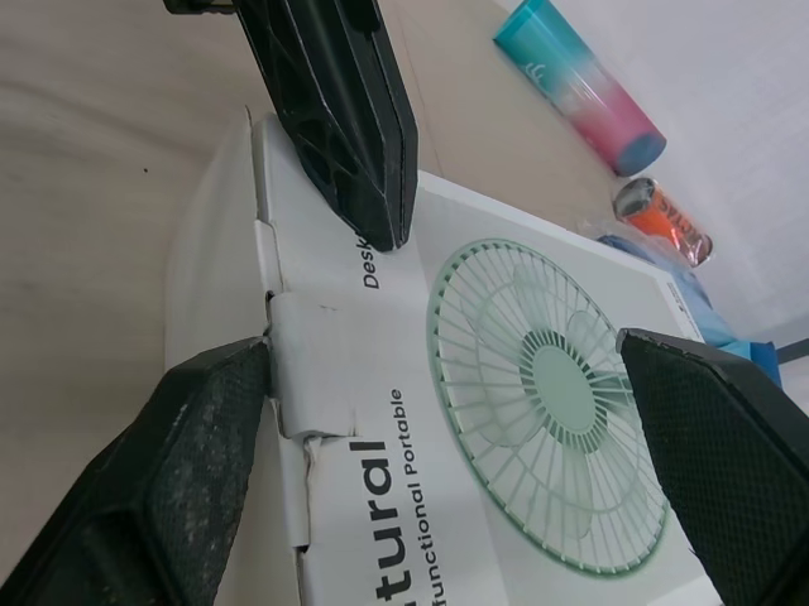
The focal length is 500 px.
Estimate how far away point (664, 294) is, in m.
0.238
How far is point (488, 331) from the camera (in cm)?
14.0
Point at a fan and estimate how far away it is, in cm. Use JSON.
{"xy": [535, 390], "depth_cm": 14.1}
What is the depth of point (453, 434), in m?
0.115
